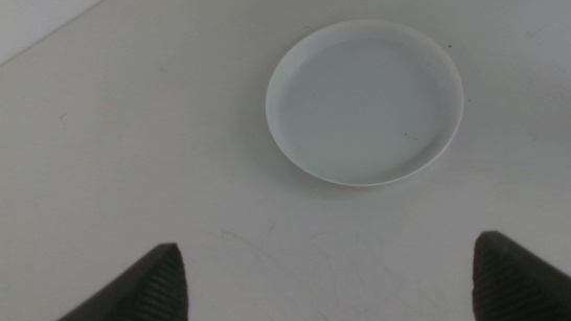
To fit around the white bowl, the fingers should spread 191 millimetres.
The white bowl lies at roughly 477 millimetres from the camera.
